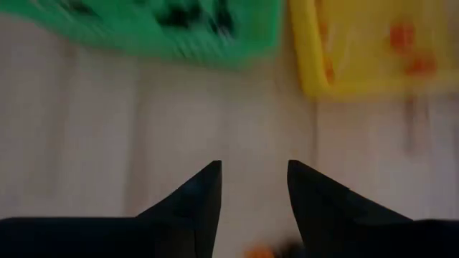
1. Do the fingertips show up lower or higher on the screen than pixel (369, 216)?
The fingertips are higher in the image.
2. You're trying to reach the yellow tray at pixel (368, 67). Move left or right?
Right, judging by the image.
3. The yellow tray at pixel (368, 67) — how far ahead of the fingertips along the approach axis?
About 97 millimetres along the axis.
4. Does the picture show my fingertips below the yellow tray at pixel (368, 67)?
Yes.
